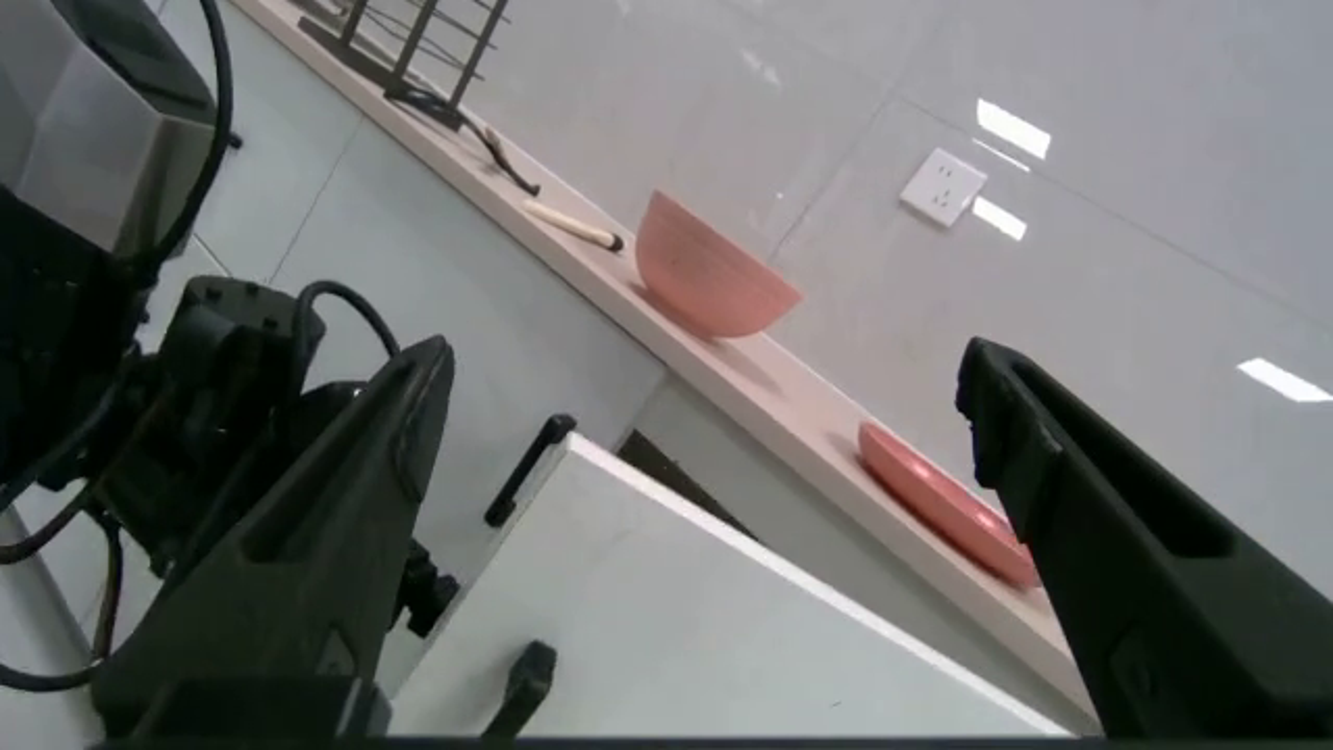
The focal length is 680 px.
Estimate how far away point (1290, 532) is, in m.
0.77
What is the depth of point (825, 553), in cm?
40.2
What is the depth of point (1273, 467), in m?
0.77
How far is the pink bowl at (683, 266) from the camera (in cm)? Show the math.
True size ≈ 12.0 cm
Edge pixels: (637, 234), (766, 325)
Size in the image = √((766 - 637)² + (325 - 234)²) = 158 px
Distance from the camera = focal length × true size / size in the image = 680 × 12.0 / 158 = 51.6 cm
